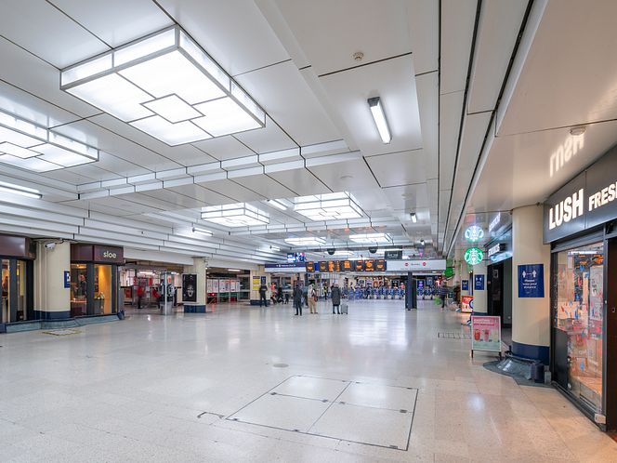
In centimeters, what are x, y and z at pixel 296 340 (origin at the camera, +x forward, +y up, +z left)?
(951, -274, 30)

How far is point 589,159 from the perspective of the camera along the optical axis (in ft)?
14.0

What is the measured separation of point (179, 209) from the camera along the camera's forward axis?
10571mm

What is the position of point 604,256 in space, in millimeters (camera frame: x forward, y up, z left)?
(4258, -273, -3275)

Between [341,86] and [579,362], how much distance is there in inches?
193

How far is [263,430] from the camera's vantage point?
3.84 metres

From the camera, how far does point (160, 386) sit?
537 cm

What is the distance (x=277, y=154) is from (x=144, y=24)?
3.19 m

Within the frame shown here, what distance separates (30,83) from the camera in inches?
163

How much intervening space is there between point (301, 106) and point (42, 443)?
4463 millimetres

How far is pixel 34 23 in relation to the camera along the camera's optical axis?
127 inches

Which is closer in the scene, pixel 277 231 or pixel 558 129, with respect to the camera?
pixel 558 129

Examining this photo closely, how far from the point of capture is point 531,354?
6.29 meters

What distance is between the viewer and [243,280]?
2895cm

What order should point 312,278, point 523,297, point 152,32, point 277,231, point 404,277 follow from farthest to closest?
point 404,277 → point 312,278 → point 277,231 → point 523,297 → point 152,32

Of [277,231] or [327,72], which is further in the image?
[277,231]

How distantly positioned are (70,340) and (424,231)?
11.2m

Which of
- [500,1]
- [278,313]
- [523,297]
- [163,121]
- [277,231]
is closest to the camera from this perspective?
[500,1]

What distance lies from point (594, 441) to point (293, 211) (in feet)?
27.7

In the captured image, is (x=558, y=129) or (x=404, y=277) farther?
(x=404, y=277)

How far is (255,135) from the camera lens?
18.1 ft

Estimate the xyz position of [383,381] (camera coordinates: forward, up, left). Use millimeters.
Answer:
(5689, -2244, -1115)

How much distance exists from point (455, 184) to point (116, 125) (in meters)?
5.38
